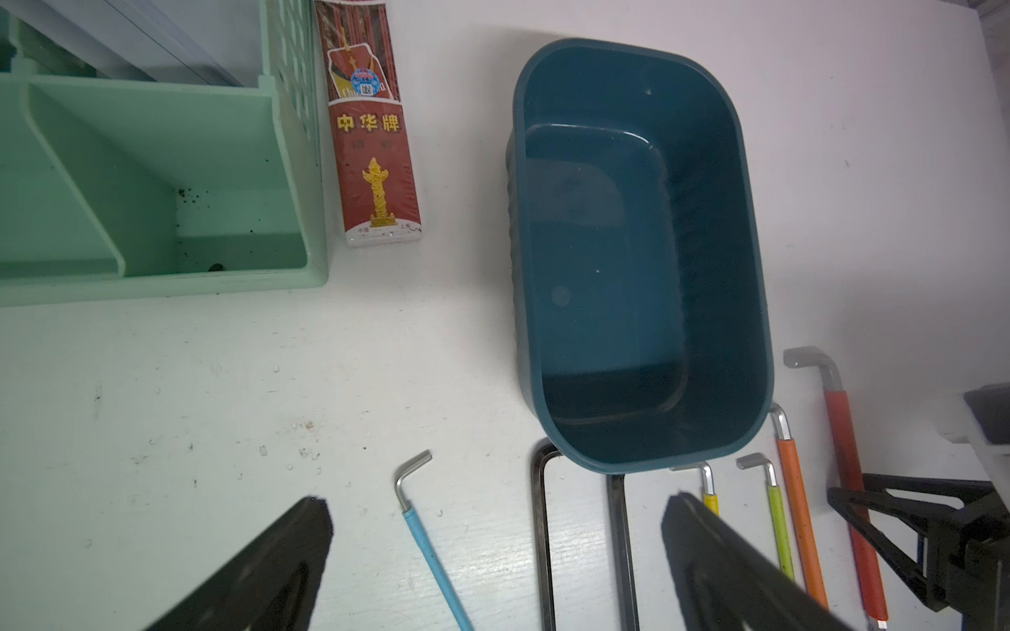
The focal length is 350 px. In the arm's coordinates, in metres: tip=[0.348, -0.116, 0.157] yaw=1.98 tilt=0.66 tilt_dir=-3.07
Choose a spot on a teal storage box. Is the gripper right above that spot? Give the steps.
Teal storage box: pixel (647, 373)
Where the gripper would land: (443, 425)
Gap right in the image ≈ 0.156 m
Gap up in the image ≈ 0.030 m
Image right, in the arm's axes = (cos(yaw), sin(yaw)) = (cos(1.98), sin(1.98)) = (-0.398, 0.917)
Image up, in the arm's axes = (-sin(yaw), cos(yaw)) = (-0.917, -0.398)
Move = gap right × image right + gap up × image up = 0.156 × (-0.398, 0.917) + 0.030 × (-0.917, -0.398) = (-0.090, 0.131) m
Target = tip + move = (0.348, -0.116) + (-0.090, 0.131) = (0.258, 0.015) m
Length of the move = √((-0.090)² + 0.131²) = 0.159 m
Lined up (within 0.02 m)? 0.159 ≥ 0.02, so no
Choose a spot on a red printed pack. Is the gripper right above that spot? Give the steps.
Red printed pack: pixel (366, 110)
Where the gripper would land: (443, 425)
Gap right in the image ≈ -0.057 m
Gap up in the image ≈ 0.193 m
Image right, in the arm's axes = (cos(yaw), sin(yaw)) = (cos(1.98), sin(1.98)) = (-0.398, 0.917)
Image up, in the arm's axes = (-sin(yaw), cos(yaw)) = (-0.917, -0.398)
Move = gap right × image right + gap up × image up = -0.057 × (-0.398, 0.917) + 0.193 × (-0.917, -0.398) = (-0.154, -0.129) m
Target = tip + move = (0.348, -0.116) + (-0.154, -0.129) = (0.194, -0.245) m
Length of the move = √((-0.154)² + (-0.129)²) = 0.201 m
Lined up (within 0.02 m)? 0.201 ≥ 0.02, so no
